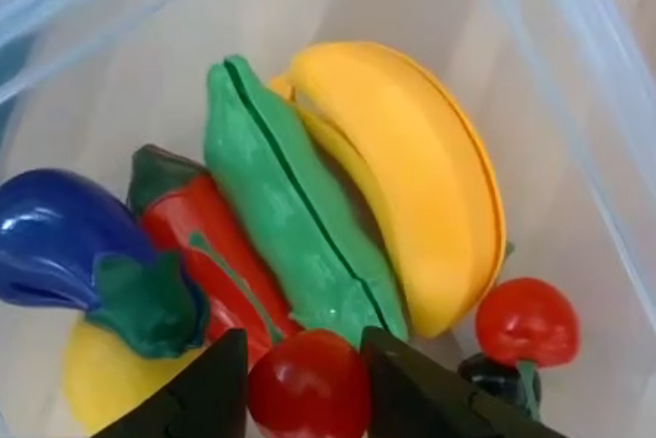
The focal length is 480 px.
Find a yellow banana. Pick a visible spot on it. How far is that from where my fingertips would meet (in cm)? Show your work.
Where the fingertips would meet: at (308, 351), depth ≈ 11.0 cm
Yellow banana: at (385, 121), depth ≈ 12.1 cm
Forward = object depth - fingertip depth = 12.1 - 11.0 = 1.1 cm
Right of the fingertips ≈ 2.1 cm
Down from the fingertips ≈ -5.6 cm
Distance = sqrt(forward^2 + right^2 + down^2) = sqrt(1.1^2 + 2.1^2 + (-5.6)^2) = 6.1 cm
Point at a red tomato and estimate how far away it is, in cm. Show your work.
Position in the image: (310, 382)
Edge pixels: (267, 437), (359, 357)
Size in the image = sqrt((359 - 267)^2 + (437 - 357)^2) = 122 px
Physical size ≈ 2.3 cm
Distance from the camera = focal length * physical size / size in the image = 480 * 2.3 / 122 = 9.0 cm
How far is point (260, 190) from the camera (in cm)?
12.9
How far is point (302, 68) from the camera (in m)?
0.133
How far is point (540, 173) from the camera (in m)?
0.150
